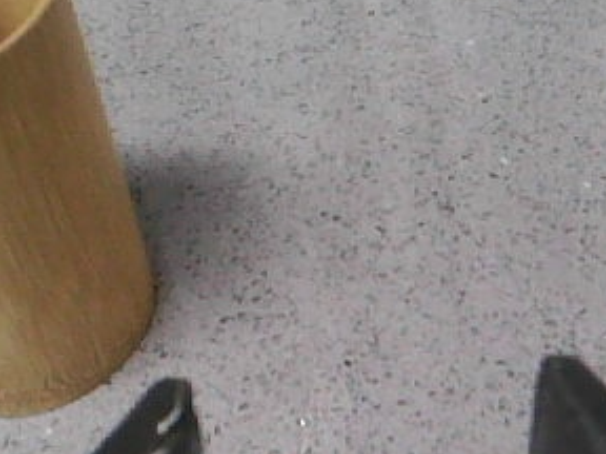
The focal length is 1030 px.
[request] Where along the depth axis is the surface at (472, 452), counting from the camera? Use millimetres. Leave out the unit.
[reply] 307
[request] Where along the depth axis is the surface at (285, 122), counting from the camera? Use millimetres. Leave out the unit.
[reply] 411
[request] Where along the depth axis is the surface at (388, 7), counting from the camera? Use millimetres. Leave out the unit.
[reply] 457
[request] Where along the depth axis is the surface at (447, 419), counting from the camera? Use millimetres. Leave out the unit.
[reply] 315
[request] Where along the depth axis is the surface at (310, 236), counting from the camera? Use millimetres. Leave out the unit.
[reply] 369
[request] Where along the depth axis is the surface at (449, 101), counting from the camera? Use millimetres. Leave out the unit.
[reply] 412
